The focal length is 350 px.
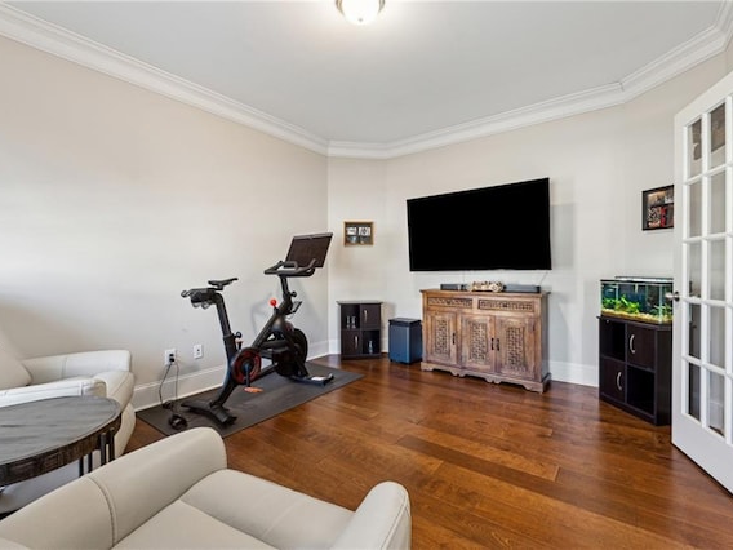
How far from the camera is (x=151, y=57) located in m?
2.64

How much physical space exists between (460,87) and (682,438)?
3.03m

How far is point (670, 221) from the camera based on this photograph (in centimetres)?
281

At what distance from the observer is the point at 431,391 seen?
321 cm

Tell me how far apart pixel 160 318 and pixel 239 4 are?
7.77ft

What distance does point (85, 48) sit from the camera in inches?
96.2

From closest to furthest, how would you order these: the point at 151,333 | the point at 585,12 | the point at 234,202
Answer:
the point at 585,12 < the point at 151,333 < the point at 234,202

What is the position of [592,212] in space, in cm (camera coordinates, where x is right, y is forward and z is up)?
(212, 337, 59)

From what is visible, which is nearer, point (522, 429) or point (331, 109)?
point (522, 429)

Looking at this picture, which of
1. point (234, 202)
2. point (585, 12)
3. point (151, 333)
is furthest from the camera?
point (234, 202)

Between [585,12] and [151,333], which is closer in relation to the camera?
[585,12]

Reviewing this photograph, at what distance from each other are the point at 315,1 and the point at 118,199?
1.99 metres

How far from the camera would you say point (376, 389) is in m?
3.26

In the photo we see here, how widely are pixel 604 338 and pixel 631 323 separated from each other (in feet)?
1.18

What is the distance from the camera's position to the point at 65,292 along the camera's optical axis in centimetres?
238

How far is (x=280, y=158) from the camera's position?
397cm

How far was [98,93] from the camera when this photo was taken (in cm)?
254

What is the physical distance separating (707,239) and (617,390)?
1405mm

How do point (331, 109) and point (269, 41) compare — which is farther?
point (331, 109)

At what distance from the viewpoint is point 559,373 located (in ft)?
11.6

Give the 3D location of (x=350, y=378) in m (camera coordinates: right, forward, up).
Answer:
(-0.17, 3.55, -1.05)

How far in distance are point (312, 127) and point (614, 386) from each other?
12.7ft

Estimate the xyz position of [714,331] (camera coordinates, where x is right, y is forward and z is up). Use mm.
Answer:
(1930, 2018, -313)
